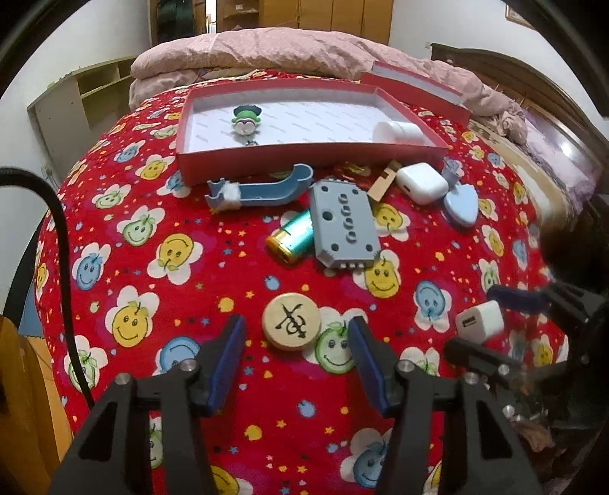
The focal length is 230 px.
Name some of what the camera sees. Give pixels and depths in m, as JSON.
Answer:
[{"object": "white bottle", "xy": [398, 132], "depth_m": 0.184}, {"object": "teal-gold battery", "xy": [293, 240], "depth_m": 0.143}, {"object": "red tray", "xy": [305, 152], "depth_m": 0.168}, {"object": "green-hatted toy", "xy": [246, 121], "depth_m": 0.193}, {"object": "charger", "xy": [480, 321], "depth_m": 0.110}, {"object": "grey studded block", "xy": [345, 225], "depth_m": 0.145}]

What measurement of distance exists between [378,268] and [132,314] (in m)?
0.16

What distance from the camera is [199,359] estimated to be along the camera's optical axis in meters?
0.08

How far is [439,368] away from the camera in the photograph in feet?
0.37

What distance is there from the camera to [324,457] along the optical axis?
0.279ft

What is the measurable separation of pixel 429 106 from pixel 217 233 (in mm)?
534

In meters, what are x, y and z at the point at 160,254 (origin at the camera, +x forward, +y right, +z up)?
(0.139, -0.091, 0.004)

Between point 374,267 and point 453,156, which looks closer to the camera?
point 374,267

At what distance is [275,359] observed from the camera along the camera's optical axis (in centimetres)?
11.5

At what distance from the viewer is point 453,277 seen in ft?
0.49

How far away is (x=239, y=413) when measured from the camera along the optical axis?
0.316 feet

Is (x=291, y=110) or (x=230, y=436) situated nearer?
(x=230, y=436)

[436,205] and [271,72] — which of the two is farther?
[271,72]

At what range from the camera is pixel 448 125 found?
1.073 ft

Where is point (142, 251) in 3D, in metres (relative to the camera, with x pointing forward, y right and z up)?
(0.138, -0.106, 0.007)

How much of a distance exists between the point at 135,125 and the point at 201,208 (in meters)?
0.23

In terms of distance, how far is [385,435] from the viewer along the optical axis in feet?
0.30

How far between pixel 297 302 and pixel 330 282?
1.14 inches
